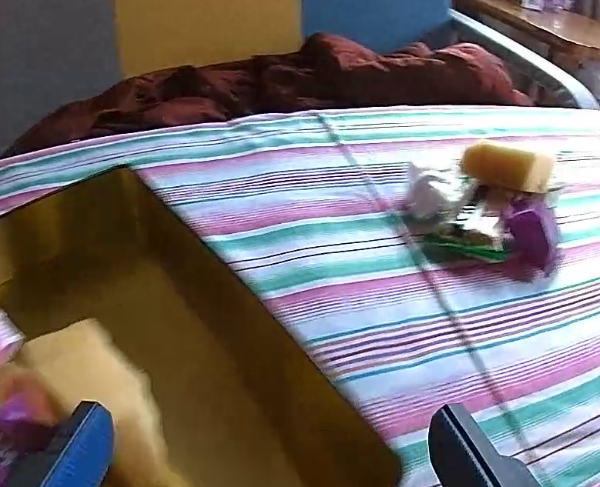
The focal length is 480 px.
camera range to the spot at (x=347, y=170):
416 millimeters
depth order the spot at (x=38, y=7) vs the gold tray at (x=272, y=346) - farther:
the spot at (x=38, y=7)
the spot at (x=559, y=424) distance to camera:
224 millimeters
the spot at (x=524, y=432) depth from viewpoint:
220 millimeters
camera-to-spot at (x=167, y=480) distance:
200 millimeters
